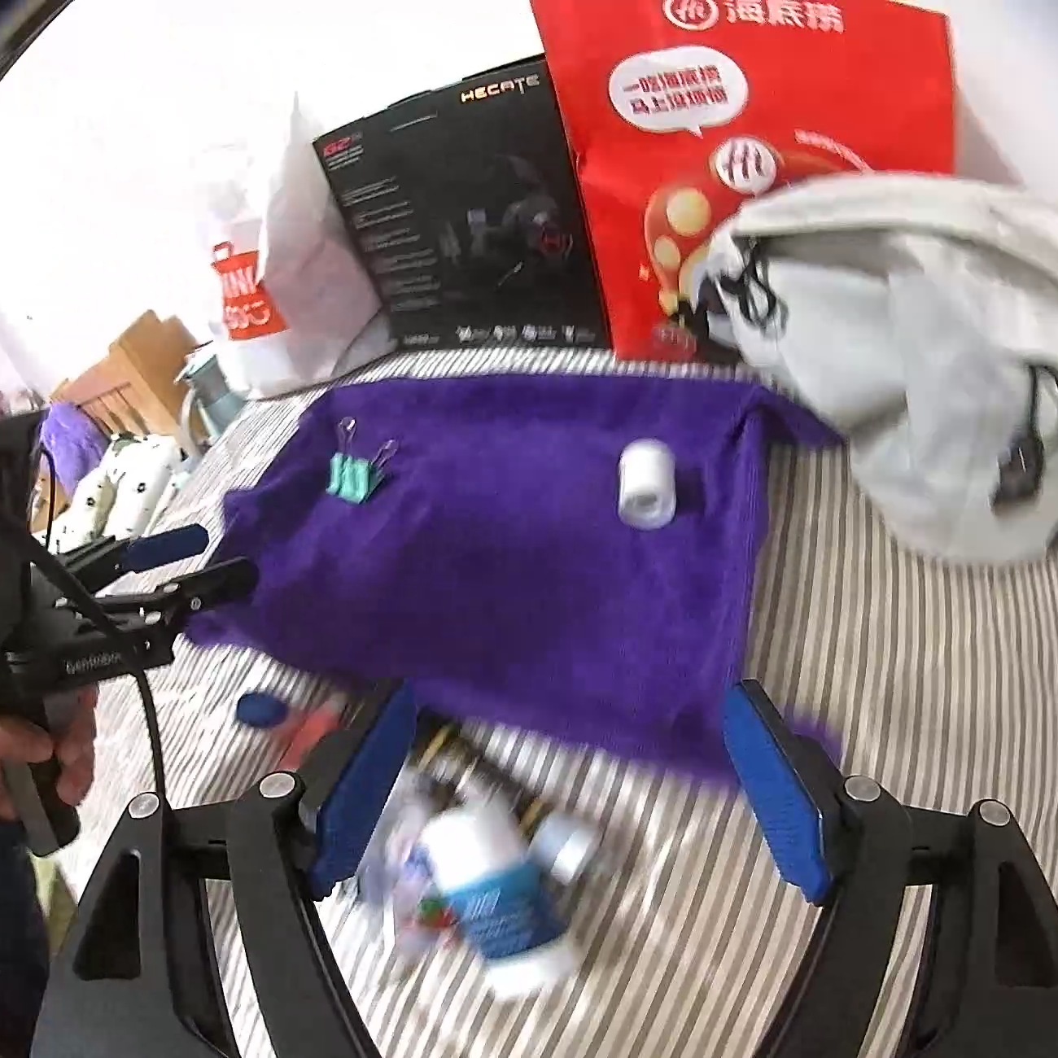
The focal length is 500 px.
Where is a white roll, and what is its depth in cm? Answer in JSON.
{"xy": [646, 485], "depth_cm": 24.2}
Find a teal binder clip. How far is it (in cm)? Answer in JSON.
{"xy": [353, 477], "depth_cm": 31.9}
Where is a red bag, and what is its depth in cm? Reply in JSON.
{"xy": [748, 163], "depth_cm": 19.5}
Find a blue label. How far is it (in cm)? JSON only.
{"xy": [500, 892], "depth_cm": 14.5}
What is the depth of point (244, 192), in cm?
28.2
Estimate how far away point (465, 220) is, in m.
0.30
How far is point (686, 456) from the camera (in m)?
0.28
